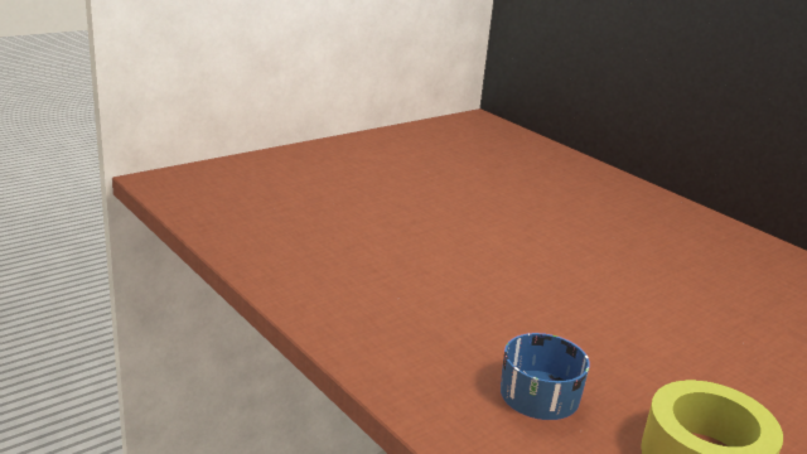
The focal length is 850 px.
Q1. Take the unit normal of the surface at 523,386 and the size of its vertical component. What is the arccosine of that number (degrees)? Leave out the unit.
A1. 88

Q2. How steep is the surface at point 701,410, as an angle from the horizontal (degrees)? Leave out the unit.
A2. 90

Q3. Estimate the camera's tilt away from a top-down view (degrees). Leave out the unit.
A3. 64

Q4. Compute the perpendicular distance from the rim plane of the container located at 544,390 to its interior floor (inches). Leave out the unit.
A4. 1.7

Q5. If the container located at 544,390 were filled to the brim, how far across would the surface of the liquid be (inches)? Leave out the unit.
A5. 3.1

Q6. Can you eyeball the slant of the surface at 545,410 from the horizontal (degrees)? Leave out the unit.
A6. 87

